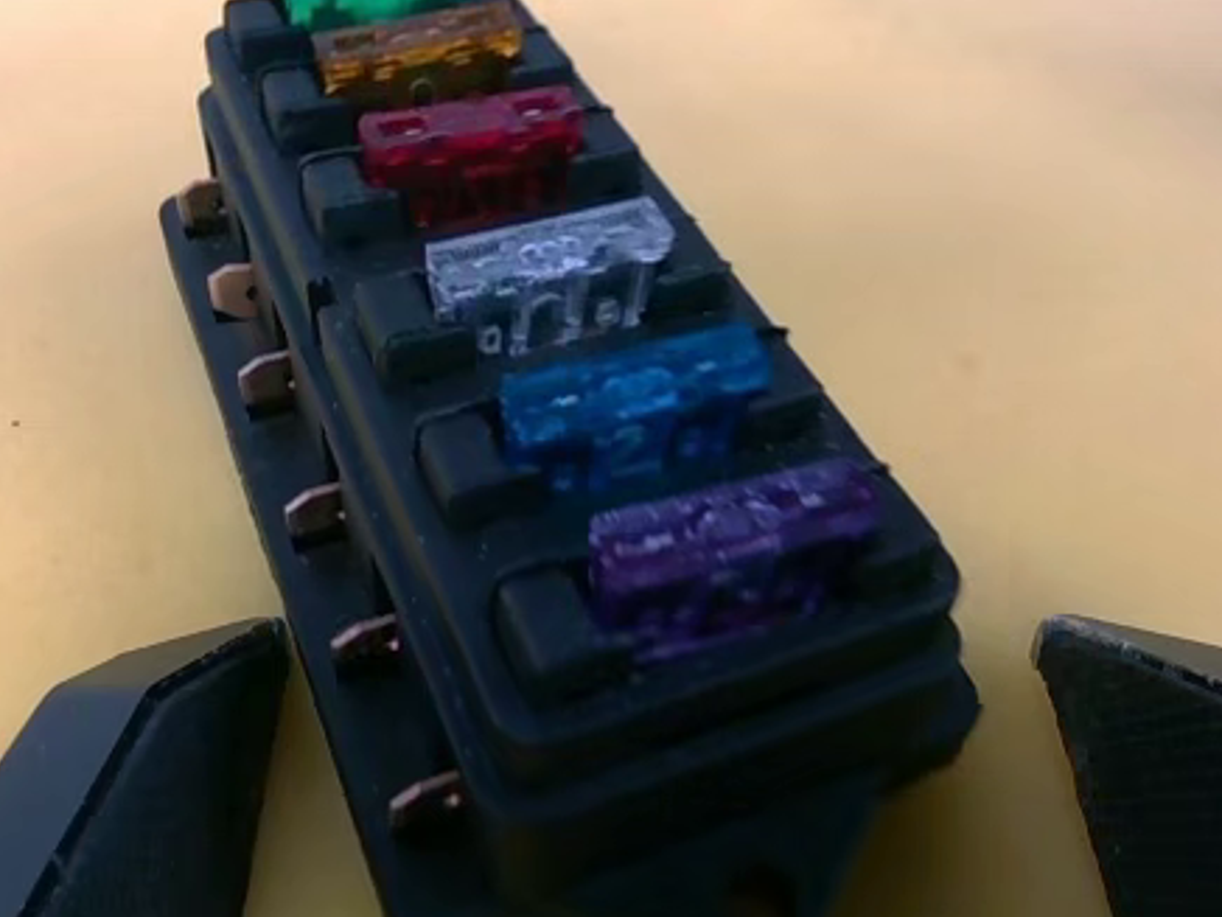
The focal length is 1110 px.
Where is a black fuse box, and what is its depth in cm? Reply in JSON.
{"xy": [545, 780], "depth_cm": 7.4}
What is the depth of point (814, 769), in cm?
8.4
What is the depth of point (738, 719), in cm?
8.0
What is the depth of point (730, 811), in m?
0.083
